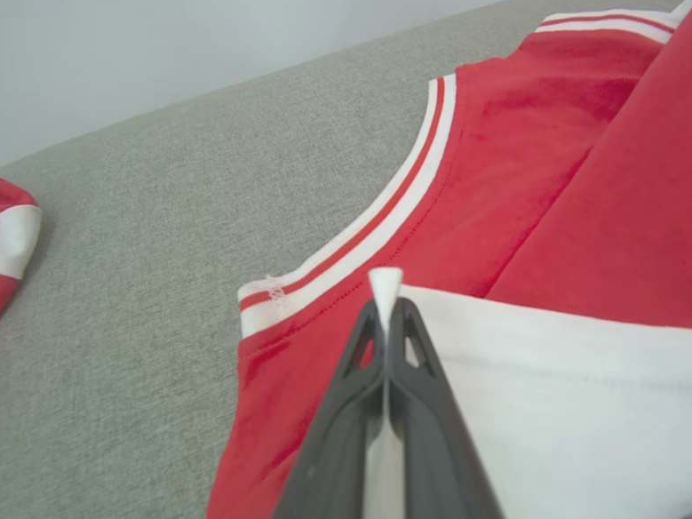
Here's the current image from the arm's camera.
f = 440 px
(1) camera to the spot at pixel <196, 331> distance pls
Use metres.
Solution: Roughly 0.166 m from the viewpoint.
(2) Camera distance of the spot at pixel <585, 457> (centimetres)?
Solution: That's 9.8 cm.
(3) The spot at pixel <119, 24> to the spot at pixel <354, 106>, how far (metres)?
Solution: They're about 0.293 m apart.
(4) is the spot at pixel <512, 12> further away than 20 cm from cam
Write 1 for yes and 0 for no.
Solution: 1
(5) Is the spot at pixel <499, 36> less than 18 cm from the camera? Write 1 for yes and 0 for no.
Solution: 0
